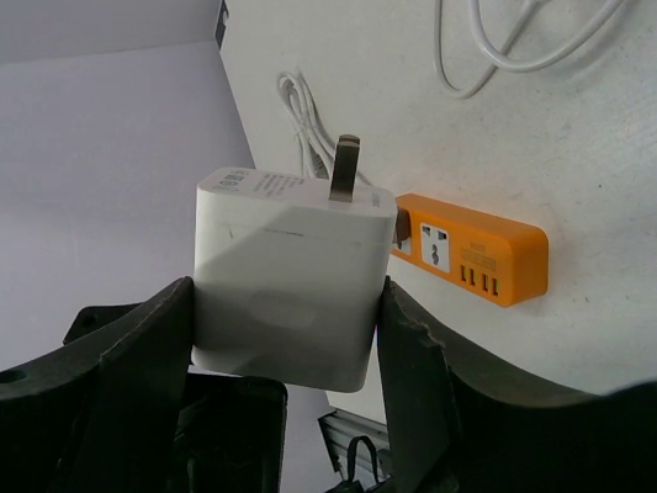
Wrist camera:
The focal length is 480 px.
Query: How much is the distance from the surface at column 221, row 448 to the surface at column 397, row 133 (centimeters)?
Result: The direct distance between the surface at column 221, row 448 and the surface at column 397, row 133 works out to 35.3cm.
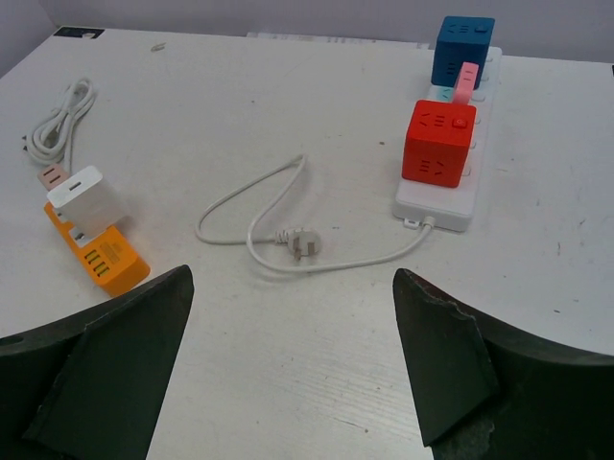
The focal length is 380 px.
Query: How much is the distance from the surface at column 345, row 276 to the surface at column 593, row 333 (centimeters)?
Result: The direct distance between the surface at column 345, row 276 and the surface at column 593, row 333 works out to 22.2cm.
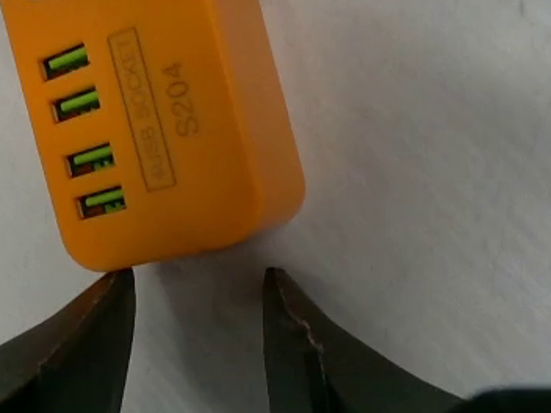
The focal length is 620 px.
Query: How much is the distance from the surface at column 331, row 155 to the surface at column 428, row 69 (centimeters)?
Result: The direct distance between the surface at column 331, row 155 and the surface at column 428, row 69 works out to 2.8cm.
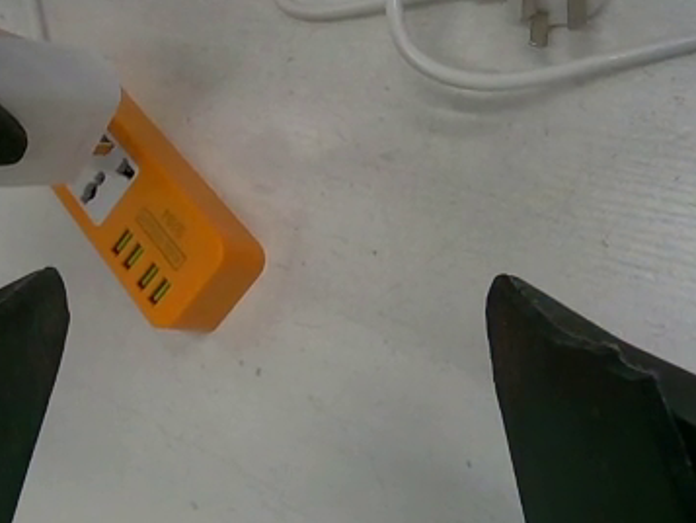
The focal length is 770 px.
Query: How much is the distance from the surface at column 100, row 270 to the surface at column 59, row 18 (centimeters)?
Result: The direct distance between the surface at column 100, row 270 and the surface at column 59, row 18 works out to 14.7cm.
